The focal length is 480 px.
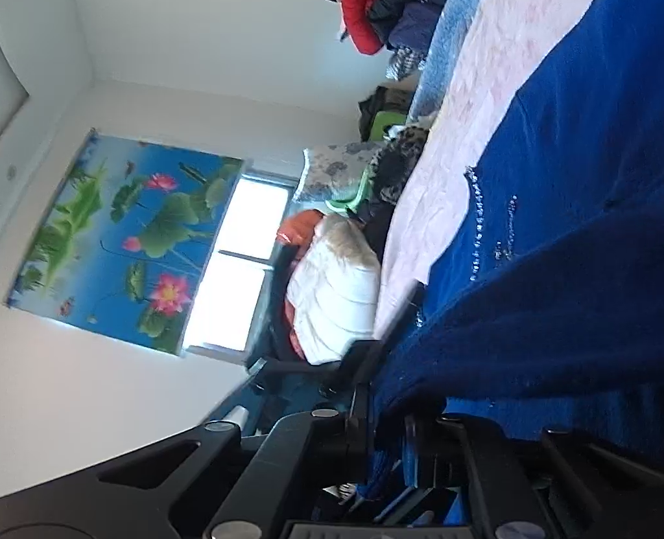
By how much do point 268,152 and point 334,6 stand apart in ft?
3.154

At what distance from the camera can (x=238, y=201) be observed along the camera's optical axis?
2675 millimetres

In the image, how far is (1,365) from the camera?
2.097 meters

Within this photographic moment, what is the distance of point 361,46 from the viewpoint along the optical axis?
1766 mm

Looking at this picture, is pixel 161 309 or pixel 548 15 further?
pixel 161 309

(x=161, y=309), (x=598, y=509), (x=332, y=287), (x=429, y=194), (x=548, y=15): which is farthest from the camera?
(x=161, y=309)

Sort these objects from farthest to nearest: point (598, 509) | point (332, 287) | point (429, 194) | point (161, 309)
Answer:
1. point (161, 309)
2. point (332, 287)
3. point (429, 194)
4. point (598, 509)

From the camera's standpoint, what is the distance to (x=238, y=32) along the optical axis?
243.6 cm

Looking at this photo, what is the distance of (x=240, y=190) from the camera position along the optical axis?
8.885 feet

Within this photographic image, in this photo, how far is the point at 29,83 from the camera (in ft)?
7.603

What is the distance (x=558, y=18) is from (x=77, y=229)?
2.739 m

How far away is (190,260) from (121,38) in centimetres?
153.0

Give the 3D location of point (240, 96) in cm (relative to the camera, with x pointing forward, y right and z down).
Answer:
(292.6, -60.5, -110.3)

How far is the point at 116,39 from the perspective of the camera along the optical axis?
2585mm

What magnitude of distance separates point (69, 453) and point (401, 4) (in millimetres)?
2348

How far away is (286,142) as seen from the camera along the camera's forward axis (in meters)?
2.821

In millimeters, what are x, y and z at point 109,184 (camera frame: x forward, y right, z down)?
(2607, -1319, -501)

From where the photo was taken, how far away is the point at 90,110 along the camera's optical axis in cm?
283.8

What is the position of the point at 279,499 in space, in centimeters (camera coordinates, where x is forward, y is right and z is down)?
(6.6, -0.8, 3.4)

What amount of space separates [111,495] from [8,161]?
3075mm

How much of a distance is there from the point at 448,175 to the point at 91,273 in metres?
2.378

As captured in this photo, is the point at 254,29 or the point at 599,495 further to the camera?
the point at 254,29

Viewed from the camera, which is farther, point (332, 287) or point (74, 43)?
point (74, 43)
